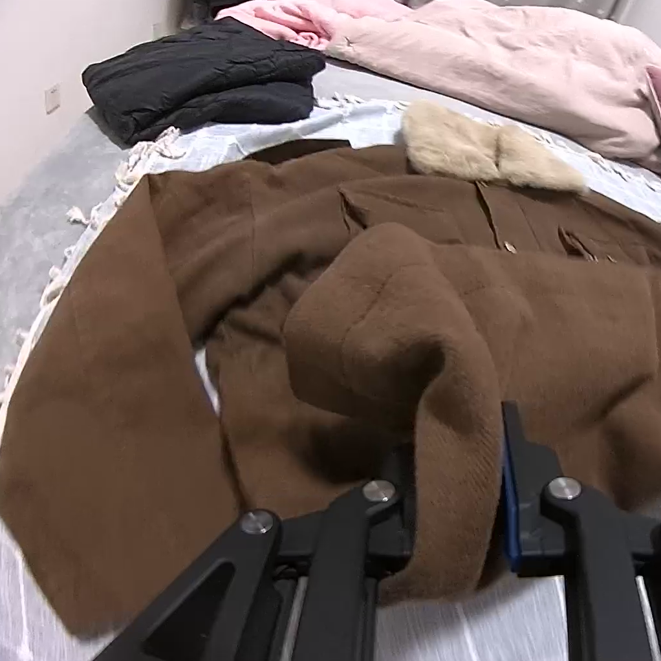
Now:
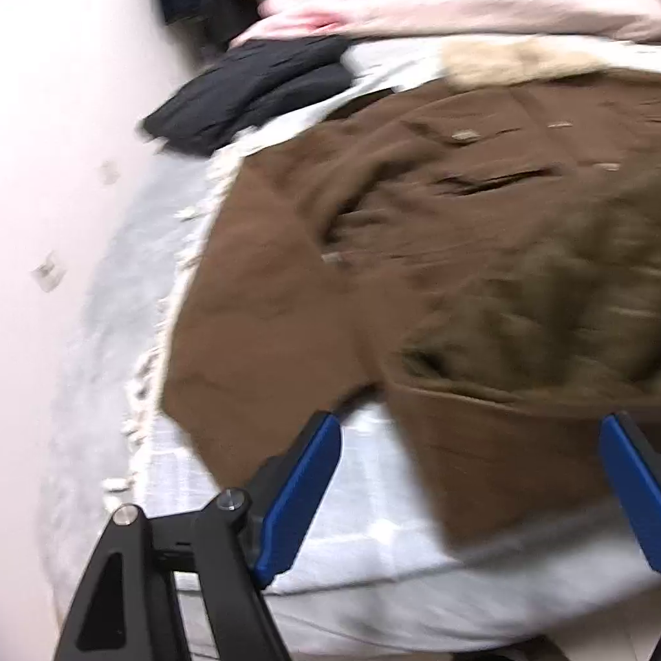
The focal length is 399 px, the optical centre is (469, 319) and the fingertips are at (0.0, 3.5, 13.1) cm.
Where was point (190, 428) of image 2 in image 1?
[22, 549]
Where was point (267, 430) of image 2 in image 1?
[104, 584]
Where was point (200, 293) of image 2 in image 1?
[45, 364]
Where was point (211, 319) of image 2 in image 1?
[53, 403]
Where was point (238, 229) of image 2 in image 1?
[104, 288]
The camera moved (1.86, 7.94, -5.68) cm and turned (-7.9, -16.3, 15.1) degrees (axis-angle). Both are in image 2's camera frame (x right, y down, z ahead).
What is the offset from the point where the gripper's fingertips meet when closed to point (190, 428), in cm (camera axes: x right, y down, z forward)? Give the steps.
Match in image 1: (22, 549)
Lens distortion: too large to triangulate
Estimated depth ≈ 19.8 cm
Right of the camera ≈ -17.5 cm
Down from the camera ≈ 6.8 cm
Offset = (right, down, depth) - fingertips = (-17.5, 6.8, 19.8) - (0.0, 3.5, 13.1) = (-17.5, 3.3, 6.7) cm
Would the fingertips close on that exact spot? no
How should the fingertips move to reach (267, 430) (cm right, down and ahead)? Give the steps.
Match in image 1: (104, 584)
Lens distortion: too large to triangulate
Estimated depth ≈ 20.7 cm
Right of the camera ≈ -11.9 cm
Down from the camera ≈ 6.5 cm
Offset = (right, down, depth) - fingertips = (-11.9, 6.5, 20.7) - (0.0, 3.5, 13.1) = (-11.9, 3.0, 7.6) cm
Would the fingertips close on that exact spot? no
